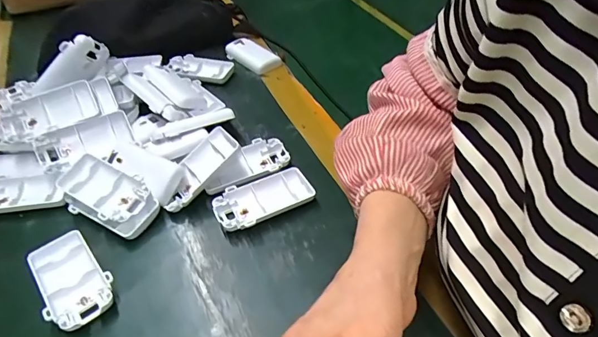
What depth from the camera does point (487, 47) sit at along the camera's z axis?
22.6 cm

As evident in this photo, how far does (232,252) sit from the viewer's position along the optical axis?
37.9 centimetres

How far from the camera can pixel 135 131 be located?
482 mm

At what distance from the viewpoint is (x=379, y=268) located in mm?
226

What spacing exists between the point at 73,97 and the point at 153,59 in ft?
0.65

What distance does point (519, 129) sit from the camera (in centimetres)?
23.2

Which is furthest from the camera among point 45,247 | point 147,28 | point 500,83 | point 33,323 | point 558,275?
point 147,28

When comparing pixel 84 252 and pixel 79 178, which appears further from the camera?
pixel 79 178

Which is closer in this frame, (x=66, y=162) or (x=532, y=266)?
(x=532, y=266)

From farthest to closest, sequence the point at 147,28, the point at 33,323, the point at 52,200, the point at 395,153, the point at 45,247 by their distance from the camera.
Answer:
the point at 147,28
the point at 52,200
the point at 45,247
the point at 33,323
the point at 395,153

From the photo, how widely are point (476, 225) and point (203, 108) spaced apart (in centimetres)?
37.2

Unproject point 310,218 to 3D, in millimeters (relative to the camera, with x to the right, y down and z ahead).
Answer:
(11, 48, 401)

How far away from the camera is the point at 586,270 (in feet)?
0.60

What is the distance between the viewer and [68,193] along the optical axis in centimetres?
40.8

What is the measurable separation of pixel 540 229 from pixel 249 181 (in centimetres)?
28.1

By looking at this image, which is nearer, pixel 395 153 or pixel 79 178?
pixel 395 153

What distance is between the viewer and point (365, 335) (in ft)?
0.68

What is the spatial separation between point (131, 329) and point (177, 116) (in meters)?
0.25

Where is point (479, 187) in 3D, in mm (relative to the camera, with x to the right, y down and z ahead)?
(108, 11, 248)

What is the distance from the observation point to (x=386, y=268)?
0.743 feet

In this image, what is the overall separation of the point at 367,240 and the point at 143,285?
0.686ft

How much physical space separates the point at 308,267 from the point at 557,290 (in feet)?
0.66

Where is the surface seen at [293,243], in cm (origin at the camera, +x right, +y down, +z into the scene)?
(-0.5, 6.8, 37.7)
